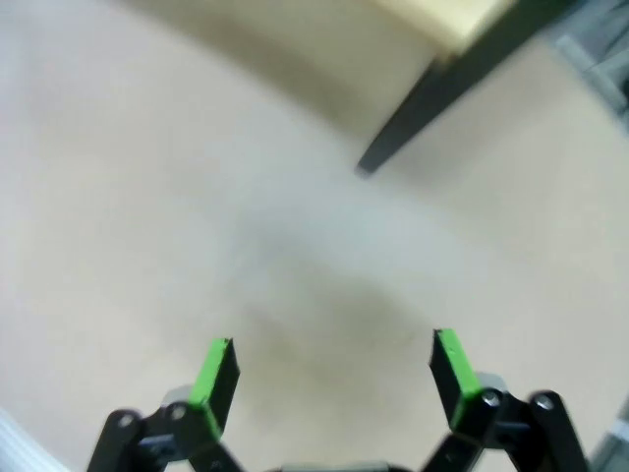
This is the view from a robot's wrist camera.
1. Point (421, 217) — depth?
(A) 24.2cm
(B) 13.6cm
(A)
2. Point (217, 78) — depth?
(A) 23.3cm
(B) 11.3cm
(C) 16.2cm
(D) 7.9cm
(A)
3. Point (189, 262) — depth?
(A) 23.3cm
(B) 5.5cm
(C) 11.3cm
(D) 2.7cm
(A)
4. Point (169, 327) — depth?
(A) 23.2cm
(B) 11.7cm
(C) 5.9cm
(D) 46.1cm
(A)
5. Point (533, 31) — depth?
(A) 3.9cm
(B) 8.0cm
(B)
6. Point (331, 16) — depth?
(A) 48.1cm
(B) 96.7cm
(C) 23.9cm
(C)
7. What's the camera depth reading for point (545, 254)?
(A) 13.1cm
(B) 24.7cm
(B)
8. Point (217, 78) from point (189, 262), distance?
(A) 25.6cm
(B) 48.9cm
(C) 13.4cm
(C)
